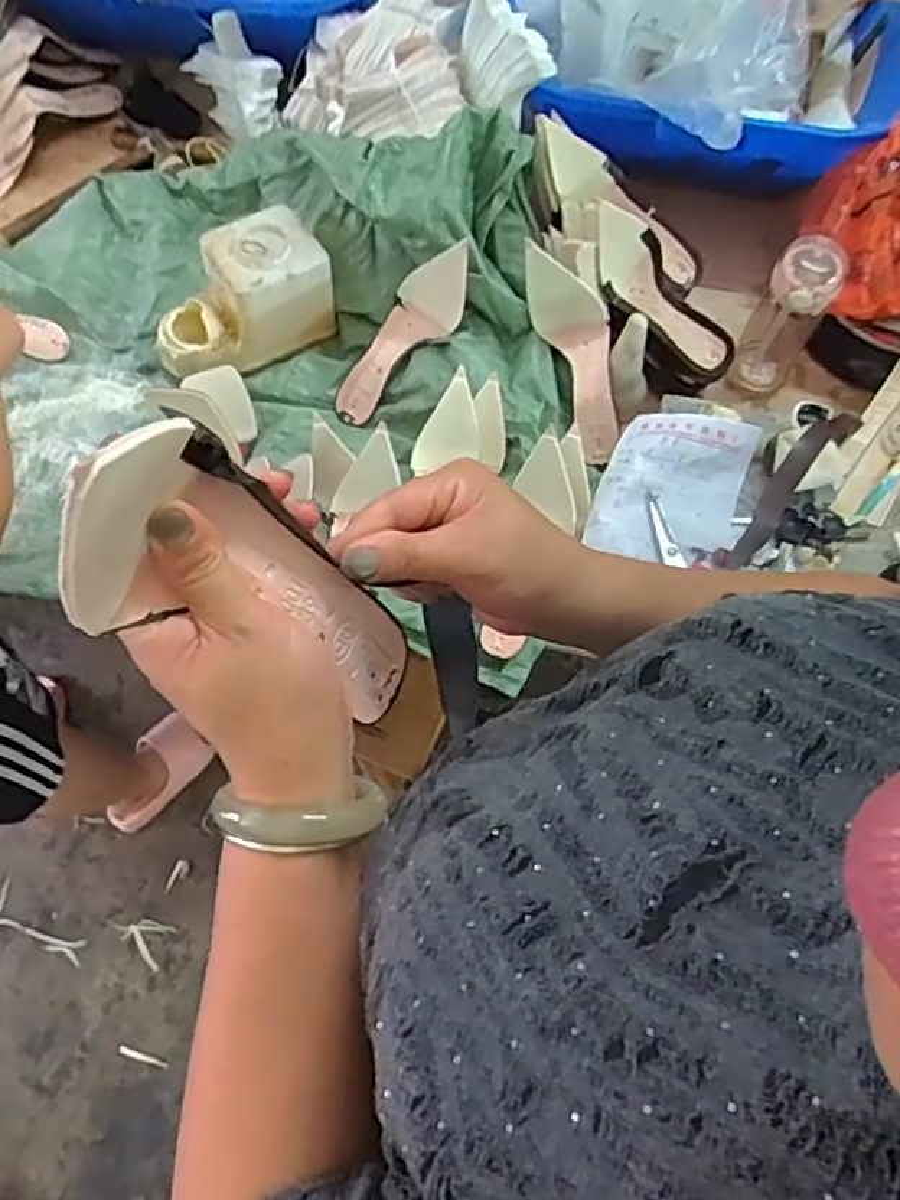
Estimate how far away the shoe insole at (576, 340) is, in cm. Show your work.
Edges: (528, 241), (612, 453)
Actual span ~ 25.1 cm
Span in the image = sqrt((612 - 528)**2 + (453 - 241)**2) = 228 px
Focal length ~ 800 px
Distance from the camera = focal length * actual span / span in the image = 800 * 25.1 / 228 = 88.1 cm
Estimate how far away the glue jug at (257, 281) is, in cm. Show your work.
Edges: (156, 329), (336, 329)
Actual span ~ 20.6 cm
Span in the image = 336 - 156 = 180 px
Distance from the camera = focal length * actual span / span in the image = 800 * 20.6 / 180 = 91.6 cm
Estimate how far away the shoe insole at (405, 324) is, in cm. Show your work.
Edges: (466, 241), (357, 426)
Actual span ~ 24.0 cm
Span in the image = sqrt((466 - 357)**2 + (426 - 241)**2) = 215 px
Distance from the camera = focal length * actual span / span in the image = 800 * 24.0 / 215 = 89.3 cm
